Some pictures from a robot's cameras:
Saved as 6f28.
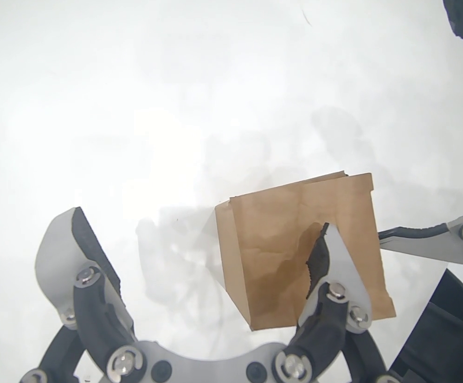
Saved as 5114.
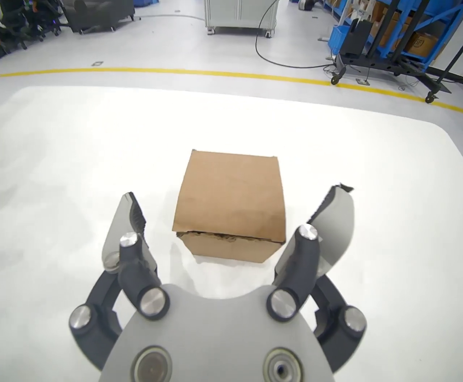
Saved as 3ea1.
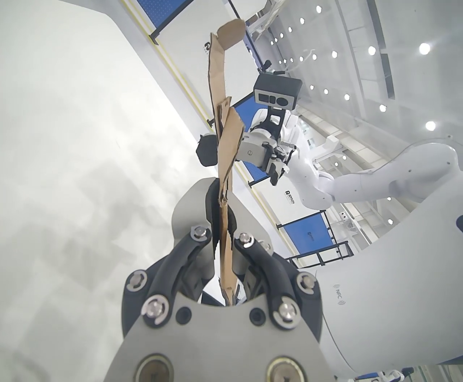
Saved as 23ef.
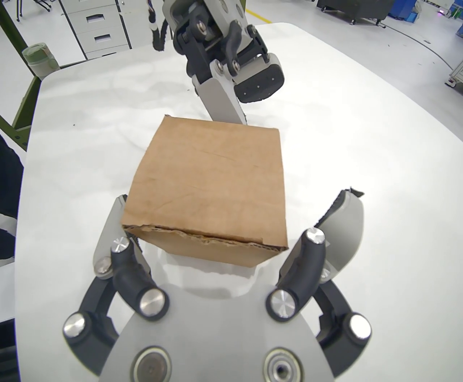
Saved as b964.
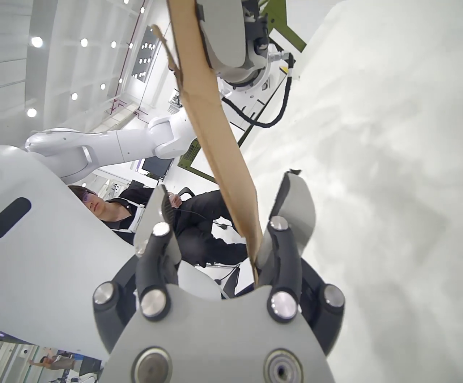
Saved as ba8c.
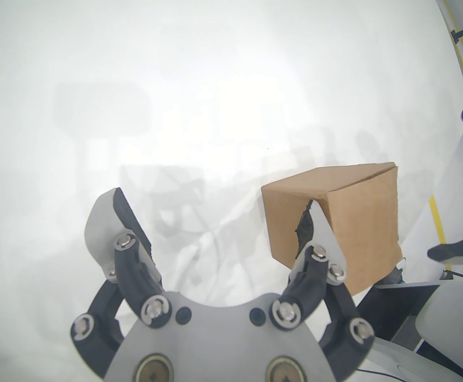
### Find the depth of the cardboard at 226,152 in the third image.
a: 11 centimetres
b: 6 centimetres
a

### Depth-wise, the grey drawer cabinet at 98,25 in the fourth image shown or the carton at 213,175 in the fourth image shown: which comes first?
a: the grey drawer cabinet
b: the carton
b

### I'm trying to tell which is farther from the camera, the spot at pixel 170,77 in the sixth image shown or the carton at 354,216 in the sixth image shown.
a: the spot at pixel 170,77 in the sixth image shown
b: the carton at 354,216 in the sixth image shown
a

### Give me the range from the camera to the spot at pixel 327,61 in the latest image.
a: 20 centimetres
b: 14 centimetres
a

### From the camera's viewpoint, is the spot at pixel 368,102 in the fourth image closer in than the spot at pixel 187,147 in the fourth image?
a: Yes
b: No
b

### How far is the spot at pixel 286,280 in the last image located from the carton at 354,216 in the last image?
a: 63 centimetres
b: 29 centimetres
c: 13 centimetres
c

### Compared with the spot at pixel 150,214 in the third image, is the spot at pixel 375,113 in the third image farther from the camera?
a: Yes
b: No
a

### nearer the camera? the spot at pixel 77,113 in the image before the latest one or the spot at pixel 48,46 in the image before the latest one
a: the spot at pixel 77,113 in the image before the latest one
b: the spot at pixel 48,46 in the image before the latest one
b

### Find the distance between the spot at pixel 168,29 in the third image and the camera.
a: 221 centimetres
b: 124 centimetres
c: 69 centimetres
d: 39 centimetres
a

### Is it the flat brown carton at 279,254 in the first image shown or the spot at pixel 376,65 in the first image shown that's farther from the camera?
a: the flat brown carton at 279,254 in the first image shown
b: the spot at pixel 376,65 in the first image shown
b

